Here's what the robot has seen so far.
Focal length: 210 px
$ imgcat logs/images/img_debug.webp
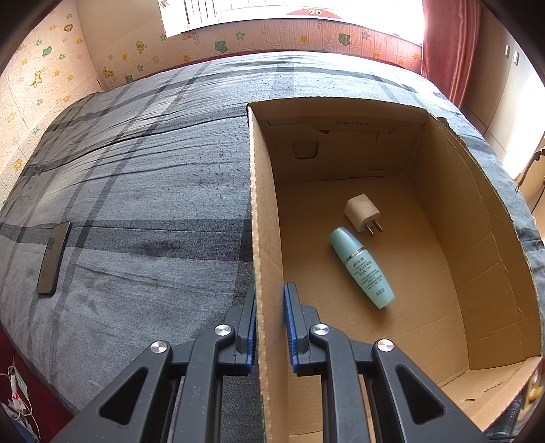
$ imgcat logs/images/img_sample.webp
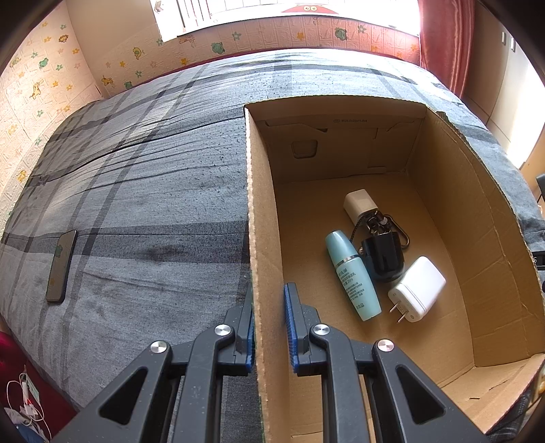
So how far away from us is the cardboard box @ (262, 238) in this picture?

~10.8 centimetres.

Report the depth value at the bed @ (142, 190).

~30.4 centimetres.

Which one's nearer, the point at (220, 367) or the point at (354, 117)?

The point at (220, 367).

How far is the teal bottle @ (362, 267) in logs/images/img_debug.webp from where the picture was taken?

~17.3 centimetres.

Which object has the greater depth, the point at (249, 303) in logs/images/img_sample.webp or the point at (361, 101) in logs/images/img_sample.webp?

The point at (361, 101) in logs/images/img_sample.webp.

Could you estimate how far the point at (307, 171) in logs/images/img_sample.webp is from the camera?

~24.7 centimetres.

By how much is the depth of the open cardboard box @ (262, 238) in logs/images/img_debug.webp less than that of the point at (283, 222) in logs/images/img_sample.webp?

12.6 centimetres.

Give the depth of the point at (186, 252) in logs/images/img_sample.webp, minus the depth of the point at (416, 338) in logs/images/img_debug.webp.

8.0 centimetres.

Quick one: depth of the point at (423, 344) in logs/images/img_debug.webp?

~14.5 centimetres.

